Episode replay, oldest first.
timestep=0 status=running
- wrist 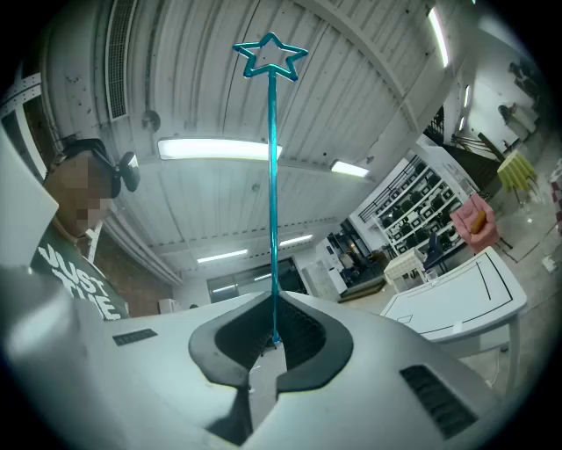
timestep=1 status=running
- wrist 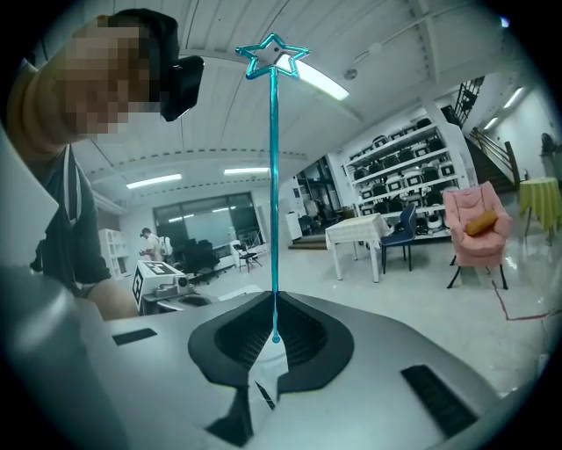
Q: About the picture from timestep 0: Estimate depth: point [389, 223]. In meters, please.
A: 2.90 m.
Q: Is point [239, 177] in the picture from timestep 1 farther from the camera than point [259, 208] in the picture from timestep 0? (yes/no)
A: Yes.
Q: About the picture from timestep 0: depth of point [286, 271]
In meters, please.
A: 5.37 m.
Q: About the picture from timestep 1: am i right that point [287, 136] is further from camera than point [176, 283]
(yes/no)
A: Yes.
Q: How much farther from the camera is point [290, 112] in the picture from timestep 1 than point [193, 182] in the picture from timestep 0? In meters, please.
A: 0.36 m.
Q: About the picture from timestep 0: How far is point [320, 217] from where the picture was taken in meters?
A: 4.26 m.
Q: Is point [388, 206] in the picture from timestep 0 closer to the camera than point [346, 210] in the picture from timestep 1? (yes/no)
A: Yes.
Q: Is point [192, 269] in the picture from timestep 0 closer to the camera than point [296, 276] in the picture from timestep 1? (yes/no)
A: No.
